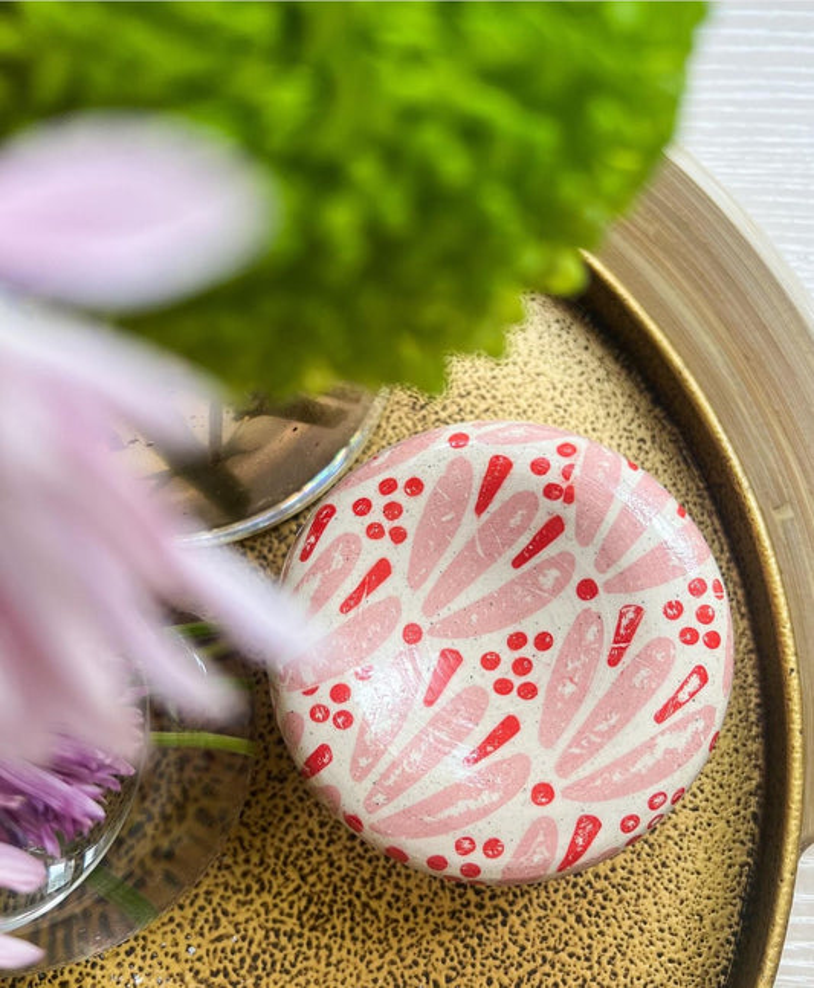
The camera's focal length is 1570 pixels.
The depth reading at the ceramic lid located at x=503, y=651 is 29.9 centimeters.
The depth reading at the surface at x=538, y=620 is 29.9 centimeters.
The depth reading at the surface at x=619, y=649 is 29.1 centimeters.
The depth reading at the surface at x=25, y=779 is 24.4 centimeters.
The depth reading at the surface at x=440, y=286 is 17.0 centimeters.
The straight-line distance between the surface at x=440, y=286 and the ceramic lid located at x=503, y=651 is 14.0 centimeters.
